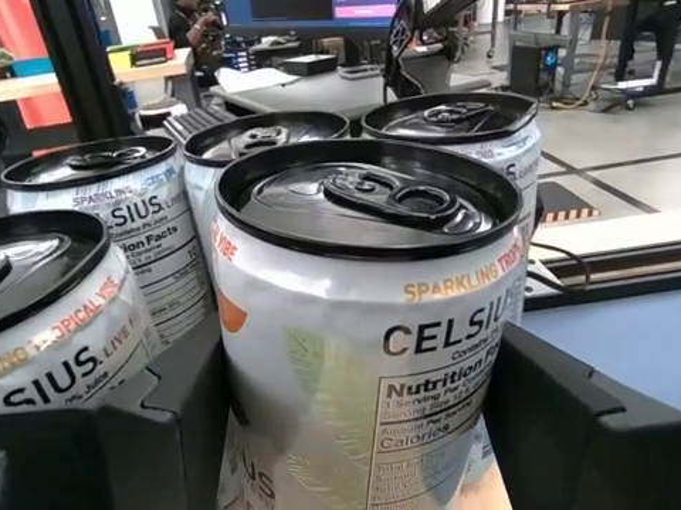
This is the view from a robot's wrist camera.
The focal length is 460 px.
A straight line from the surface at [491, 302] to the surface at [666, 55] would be 5374 mm long.
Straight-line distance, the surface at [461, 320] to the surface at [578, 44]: 5696 mm.
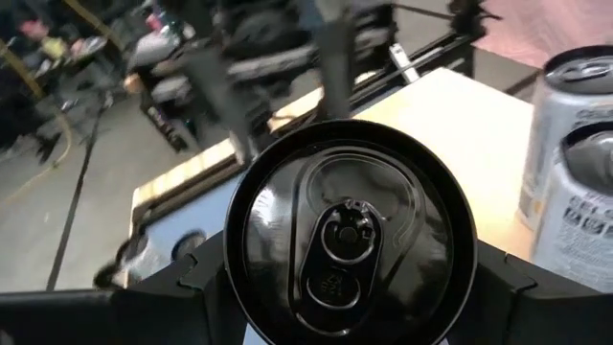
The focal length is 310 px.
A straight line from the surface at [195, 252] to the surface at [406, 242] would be 52 mm long.
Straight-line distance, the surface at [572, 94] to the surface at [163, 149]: 2890 mm.
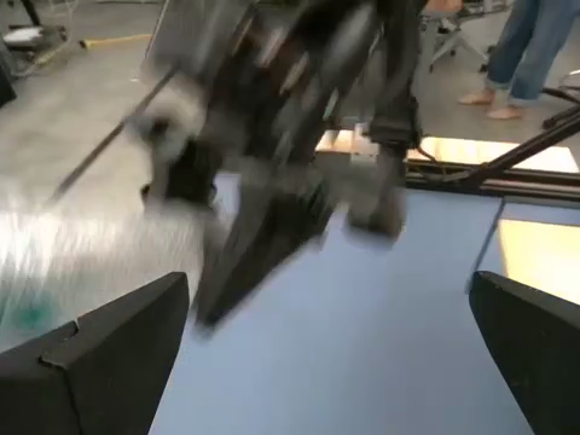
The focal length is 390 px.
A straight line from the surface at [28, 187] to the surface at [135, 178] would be 554 mm long.
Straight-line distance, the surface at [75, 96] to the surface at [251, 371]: 3007 mm.
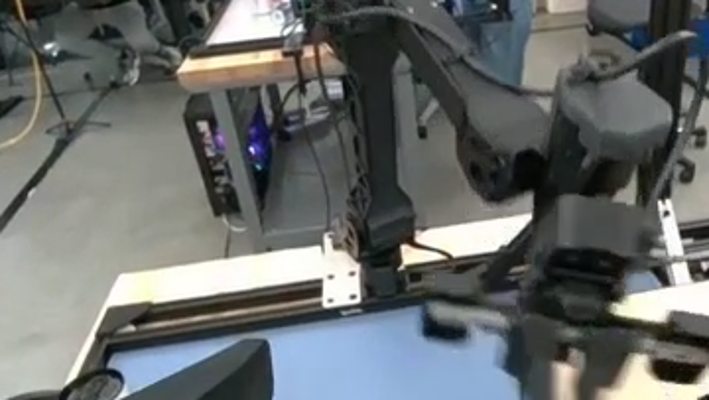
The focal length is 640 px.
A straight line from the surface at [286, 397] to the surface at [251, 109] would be 1871 mm long.
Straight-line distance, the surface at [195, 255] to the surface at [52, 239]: 704 mm.
